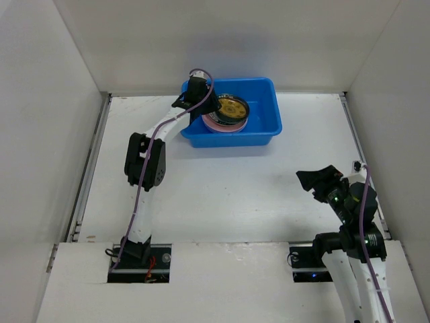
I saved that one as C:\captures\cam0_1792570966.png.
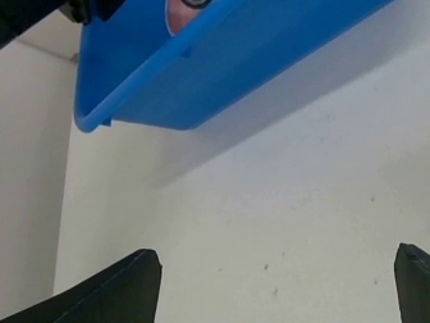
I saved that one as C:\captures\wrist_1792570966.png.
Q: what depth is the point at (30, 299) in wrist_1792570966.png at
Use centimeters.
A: 92.3 cm
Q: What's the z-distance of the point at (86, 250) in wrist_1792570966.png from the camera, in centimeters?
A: 79.9 cm
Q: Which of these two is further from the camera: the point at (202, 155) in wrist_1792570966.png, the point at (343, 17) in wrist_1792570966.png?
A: The point at (202, 155) in wrist_1792570966.png
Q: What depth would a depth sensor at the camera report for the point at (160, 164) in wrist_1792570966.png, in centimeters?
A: 66.8 cm
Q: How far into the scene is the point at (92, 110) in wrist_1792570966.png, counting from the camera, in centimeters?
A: 53.2 cm
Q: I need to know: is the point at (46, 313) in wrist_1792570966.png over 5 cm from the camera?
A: Yes
